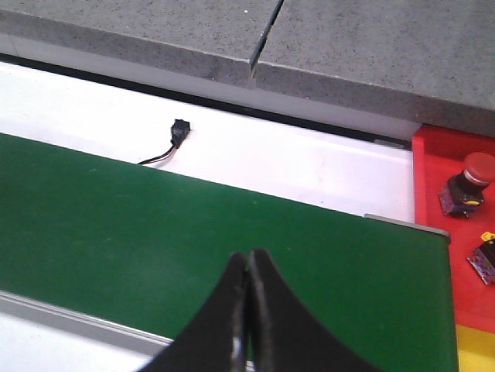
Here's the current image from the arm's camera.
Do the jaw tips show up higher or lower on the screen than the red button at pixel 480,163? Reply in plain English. The jaw tips are lower in the photo.
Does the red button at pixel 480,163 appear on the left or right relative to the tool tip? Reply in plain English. For alignment with the red button at pixel 480,163, the direction of travel is right.
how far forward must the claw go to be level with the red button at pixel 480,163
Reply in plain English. The approach-axis offset between the TCP and the red button at pixel 480,163 is 27.6 cm.
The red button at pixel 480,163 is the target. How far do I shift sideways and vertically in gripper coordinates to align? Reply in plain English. Aligning the claw with the red button at pixel 480,163 in the gripper frame takes 23.5 cm to the right and 5.3 cm down.
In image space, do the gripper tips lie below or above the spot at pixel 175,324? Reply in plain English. The gripper tips appear above the spot at pixel 175,324 in the frame.
